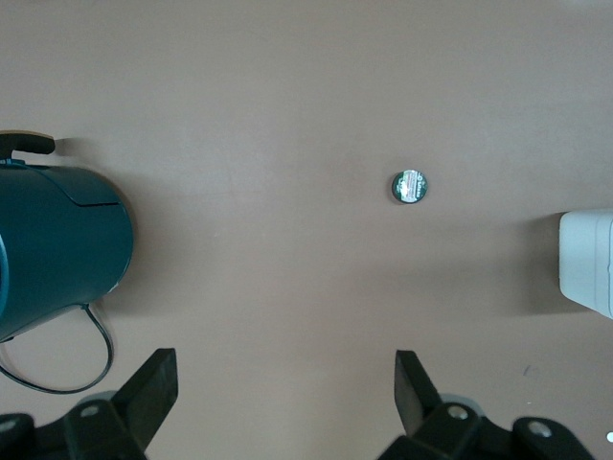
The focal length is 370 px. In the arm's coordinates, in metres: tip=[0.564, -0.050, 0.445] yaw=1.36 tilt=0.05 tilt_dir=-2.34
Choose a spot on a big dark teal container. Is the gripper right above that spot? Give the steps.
Big dark teal container: pixel (57, 249)
Going straight down, the gripper lands at: (315, 254)
Offset right in the image ≈ -0.302 m
Offset up in the image ≈ 0.031 m
Image right, in the arm's axes = (cos(yaw), sin(yaw)) = (cos(1.36), sin(1.36)) = (0.209, 0.978)
Image up, in the arm's axes = (-sin(yaw), cos(yaw)) = (-0.978, 0.209)
Move = offset right × image right + offset up × image up = -0.302 × (0.209, 0.978) + 0.031 × (-0.978, 0.209) = (-0.093, -0.289) m
New position = tip + move = (0.564, -0.050) + (-0.093, -0.289) = (0.471, -0.339) m
Distance to move = √((-0.093)² + (-0.289)²) = 0.304 m
Lined up (within 0.02 m)? 0.304 ≥ 0.02, so no
